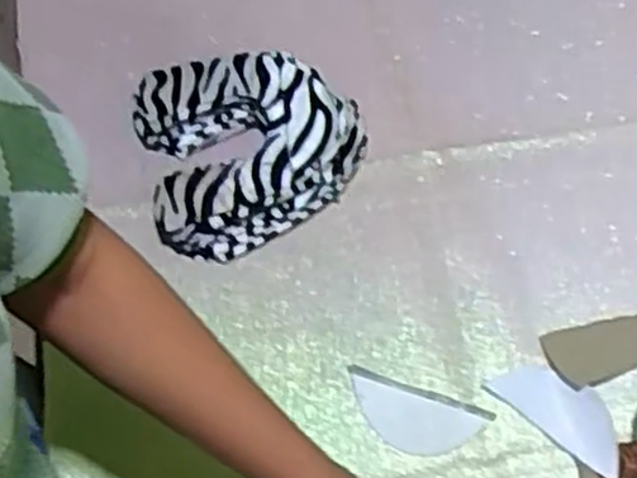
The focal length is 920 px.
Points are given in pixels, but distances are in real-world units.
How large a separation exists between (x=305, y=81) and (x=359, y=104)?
0.220ft

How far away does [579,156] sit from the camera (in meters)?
0.80

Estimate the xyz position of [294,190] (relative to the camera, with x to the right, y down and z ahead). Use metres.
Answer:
(-0.019, -0.039, 0.734)

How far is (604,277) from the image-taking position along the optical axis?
2.461ft

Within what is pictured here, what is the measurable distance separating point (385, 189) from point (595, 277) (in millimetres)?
185

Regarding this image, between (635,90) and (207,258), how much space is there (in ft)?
1.35

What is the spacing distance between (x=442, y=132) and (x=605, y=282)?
0.612ft

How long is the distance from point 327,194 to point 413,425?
19.8 centimetres

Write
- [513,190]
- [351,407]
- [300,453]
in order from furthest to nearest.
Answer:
1. [513,190]
2. [351,407]
3. [300,453]

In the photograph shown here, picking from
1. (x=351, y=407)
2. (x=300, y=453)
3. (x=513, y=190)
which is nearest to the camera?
(x=300, y=453)

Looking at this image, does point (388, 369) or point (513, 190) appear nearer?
point (388, 369)

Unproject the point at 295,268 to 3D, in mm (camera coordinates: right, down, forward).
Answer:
(-18, 24, 741)

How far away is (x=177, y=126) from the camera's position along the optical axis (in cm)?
77.1

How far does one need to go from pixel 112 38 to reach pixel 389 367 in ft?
1.31

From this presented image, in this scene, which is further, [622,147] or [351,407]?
[622,147]

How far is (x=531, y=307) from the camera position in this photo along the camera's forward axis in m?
0.73

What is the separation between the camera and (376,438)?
0.69 meters

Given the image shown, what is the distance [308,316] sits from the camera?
28.61 inches

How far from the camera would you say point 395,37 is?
0.85 meters

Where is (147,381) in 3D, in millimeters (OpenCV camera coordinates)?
(-89, 74, 473)

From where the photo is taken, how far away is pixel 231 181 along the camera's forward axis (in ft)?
2.40

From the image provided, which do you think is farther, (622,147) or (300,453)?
(622,147)

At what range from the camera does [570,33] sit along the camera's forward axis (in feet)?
2.83
